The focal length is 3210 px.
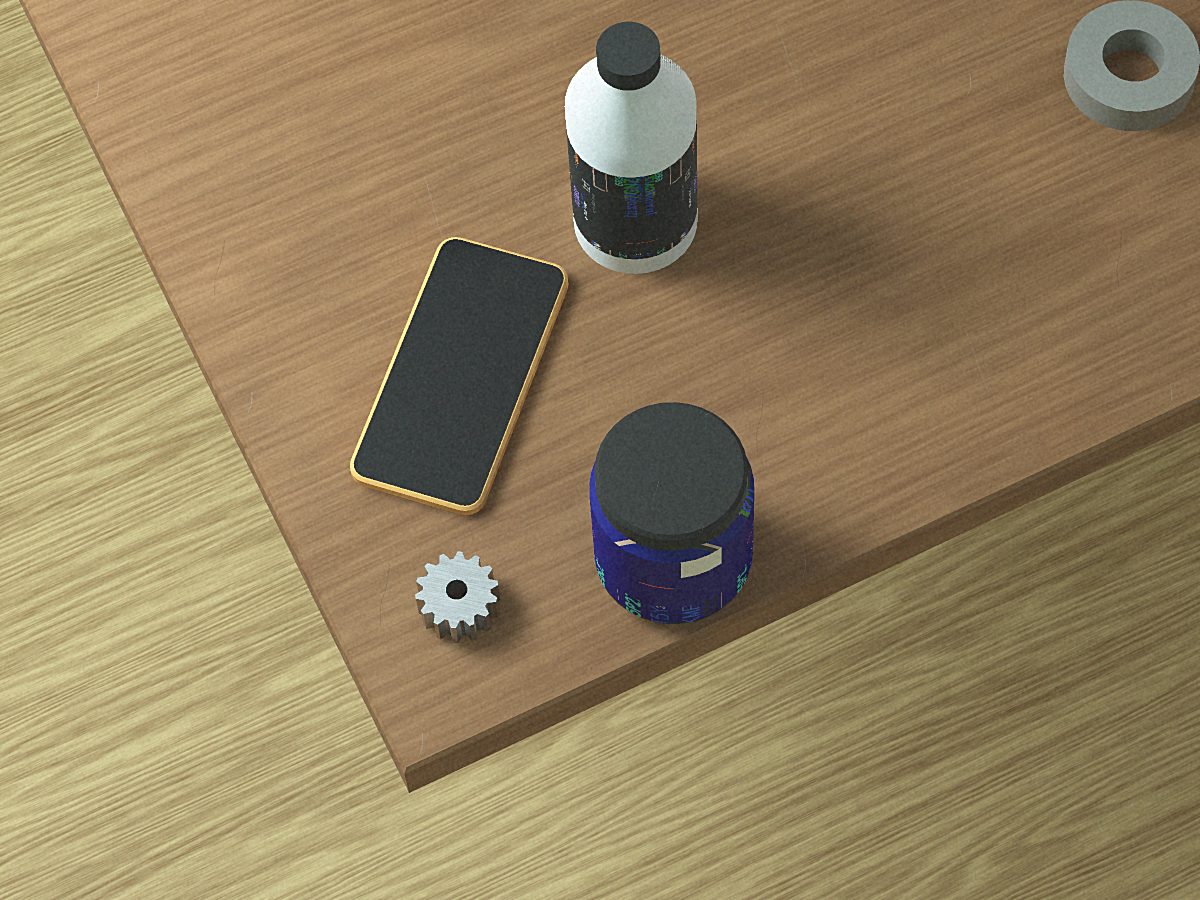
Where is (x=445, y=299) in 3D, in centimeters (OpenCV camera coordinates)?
(-7.8, -7.6, 161.6)

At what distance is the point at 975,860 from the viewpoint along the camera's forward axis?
2.234 metres

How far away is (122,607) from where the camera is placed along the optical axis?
233.9cm

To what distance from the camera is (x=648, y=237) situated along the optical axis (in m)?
1.596

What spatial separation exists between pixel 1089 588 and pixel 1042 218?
28.81 inches

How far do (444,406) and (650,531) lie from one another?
0.175 m

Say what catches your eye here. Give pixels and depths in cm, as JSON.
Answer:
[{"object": "gear", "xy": [452, 585], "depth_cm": 154.1}, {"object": "jar", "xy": [672, 513], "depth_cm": 146.1}]

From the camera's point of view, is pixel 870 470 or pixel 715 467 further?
pixel 870 470

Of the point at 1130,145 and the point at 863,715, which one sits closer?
the point at 1130,145

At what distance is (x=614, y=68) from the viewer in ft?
4.905

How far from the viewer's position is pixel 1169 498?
2351mm

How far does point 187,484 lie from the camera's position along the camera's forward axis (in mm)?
2382

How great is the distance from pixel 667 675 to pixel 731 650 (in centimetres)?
5.0

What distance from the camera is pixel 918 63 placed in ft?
5.506

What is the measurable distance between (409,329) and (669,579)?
213 mm

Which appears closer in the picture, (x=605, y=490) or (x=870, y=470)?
(x=605, y=490)

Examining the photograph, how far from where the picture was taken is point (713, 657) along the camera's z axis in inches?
90.83

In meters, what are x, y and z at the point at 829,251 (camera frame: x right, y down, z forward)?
(0.117, -0.101, 1.630)
